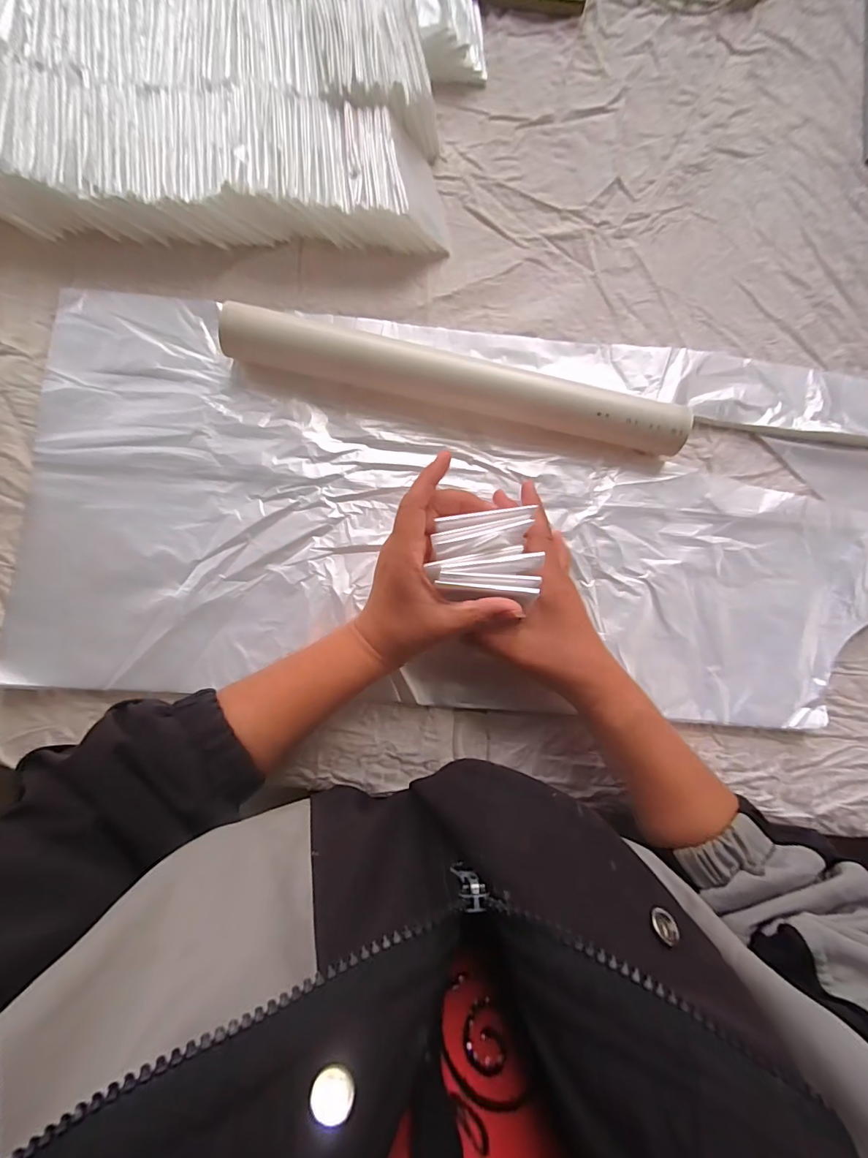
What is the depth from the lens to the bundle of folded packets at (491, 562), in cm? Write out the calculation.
Opposite edges: (425, 565), (543, 565)
Real size across the line of sight ≈ 7.6 cm
Size in the image = 543 − 425 = 118 px
Focal length ≈ 480 px
Distance from the camera = focal length × real size / size in the image = 480 × 7.6 / 118 = 30.9 cm
